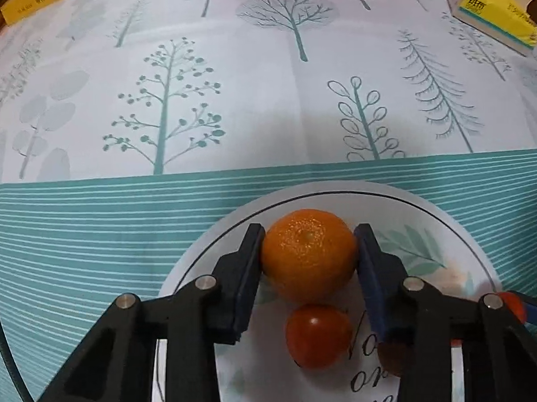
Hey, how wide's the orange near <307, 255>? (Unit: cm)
I'd estimate 3.7 cm.
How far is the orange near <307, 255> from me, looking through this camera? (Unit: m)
I'd estimate 0.097 m.
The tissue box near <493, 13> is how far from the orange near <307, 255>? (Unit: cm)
~37.1 cm
